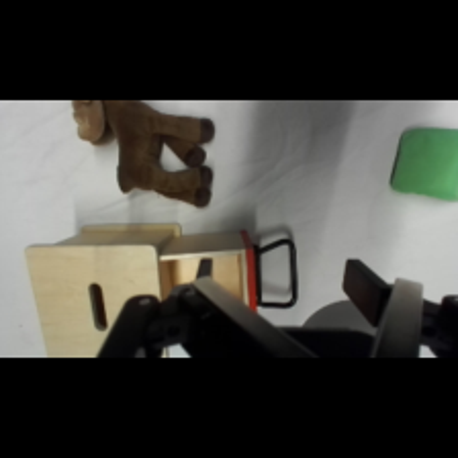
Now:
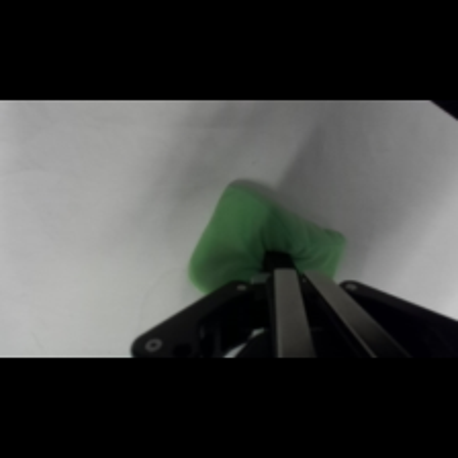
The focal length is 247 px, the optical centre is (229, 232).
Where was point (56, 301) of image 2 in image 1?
[323, 226]
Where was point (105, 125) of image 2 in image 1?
[328, 130]
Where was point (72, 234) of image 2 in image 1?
[324, 190]
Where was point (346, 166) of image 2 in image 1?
out of view
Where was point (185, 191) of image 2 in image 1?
[376, 146]
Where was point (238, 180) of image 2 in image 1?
[403, 130]
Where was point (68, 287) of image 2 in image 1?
[327, 217]
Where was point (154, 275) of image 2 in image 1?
[369, 196]
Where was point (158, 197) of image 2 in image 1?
[362, 155]
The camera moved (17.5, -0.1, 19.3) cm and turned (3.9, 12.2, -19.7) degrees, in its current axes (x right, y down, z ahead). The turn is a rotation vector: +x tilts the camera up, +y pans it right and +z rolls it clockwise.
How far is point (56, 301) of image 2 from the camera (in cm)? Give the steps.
Match in image 1: (323, 226)
Lens distortion: small
Without the rotation = (323, 226) rotated by (-3.9, -12.2, 19.7) degrees = (262, 264)
Shift in x = 262 − 56 = 206 px
Pixels from centre = 262 − 229 = 33 px
Depth = (focal length × move right − pixels from centre × move ahead) ÷ shift = (247 × 17.5 − 33 × 19.3) ÷ 206 = (4322.5 − 636.9) ÷ 206 = 3685.6 ÷ 206 = 17.9 cm
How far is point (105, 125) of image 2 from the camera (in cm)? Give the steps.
Match in image 1: (328, 130)
Lens distortion: small
Without the rotation = (328, 130) rotated by (-3.9, -12.2, 19.7) degrees = (293, 182)
Shift in x = 293 − 105 = 188 px
Pixels from centre = 293 − 229 = 64 px
Depth = (focal length × move right − pixels from centre × move ahead) ÷ shift = (247 × 17.5 − 64 × 19.3) ÷ 188 = (4322.5 − 1235.2) ÷ 188 = 3087.3 ÷ 188 = 16.4 cm
